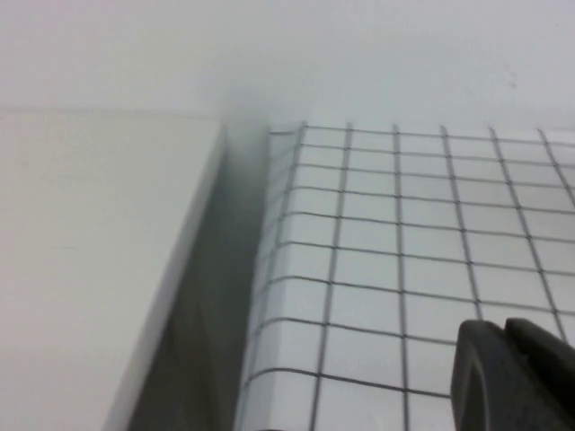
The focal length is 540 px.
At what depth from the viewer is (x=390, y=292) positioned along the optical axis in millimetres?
379

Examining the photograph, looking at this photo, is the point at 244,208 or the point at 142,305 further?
the point at 244,208

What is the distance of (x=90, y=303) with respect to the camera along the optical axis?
373 millimetres

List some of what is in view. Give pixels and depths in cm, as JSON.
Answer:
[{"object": "white box", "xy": [91, 268], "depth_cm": 40.1}]

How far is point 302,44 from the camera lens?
54.2 cm

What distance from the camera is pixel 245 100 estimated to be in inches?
22.83

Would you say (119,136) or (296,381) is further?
(119,136)

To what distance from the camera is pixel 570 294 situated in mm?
376

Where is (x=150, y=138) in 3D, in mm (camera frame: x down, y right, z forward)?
(-88, -139, 566)

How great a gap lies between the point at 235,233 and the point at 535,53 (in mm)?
384

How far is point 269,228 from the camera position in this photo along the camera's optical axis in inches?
18.21

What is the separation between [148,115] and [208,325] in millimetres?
314

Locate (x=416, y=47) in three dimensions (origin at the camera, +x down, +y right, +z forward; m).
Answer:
(-0.173, 0.130, 0.537)

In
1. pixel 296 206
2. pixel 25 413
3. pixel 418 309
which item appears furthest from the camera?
pixel 296 206

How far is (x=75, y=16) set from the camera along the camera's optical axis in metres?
0.544

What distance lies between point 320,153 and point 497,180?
0.544ft

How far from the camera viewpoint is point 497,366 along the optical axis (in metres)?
0.090

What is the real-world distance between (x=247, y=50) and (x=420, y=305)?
320mm
